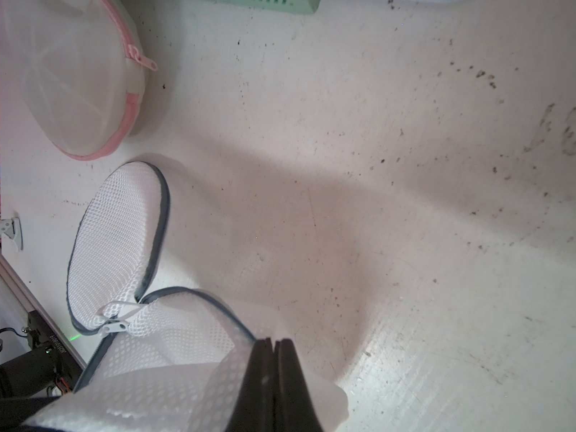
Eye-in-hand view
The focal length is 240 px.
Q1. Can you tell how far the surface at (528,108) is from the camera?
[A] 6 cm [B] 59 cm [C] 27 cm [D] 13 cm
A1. [D] 13 cm

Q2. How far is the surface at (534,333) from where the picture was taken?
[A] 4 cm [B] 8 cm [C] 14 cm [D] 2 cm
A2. [C] 14 cm

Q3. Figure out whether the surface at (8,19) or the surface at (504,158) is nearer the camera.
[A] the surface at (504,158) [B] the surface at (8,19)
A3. [A] the surface at (504,158)

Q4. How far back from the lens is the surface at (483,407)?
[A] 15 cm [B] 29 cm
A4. [A] 15 cm

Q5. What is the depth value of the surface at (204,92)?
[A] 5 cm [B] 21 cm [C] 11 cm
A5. [B] 21 cm

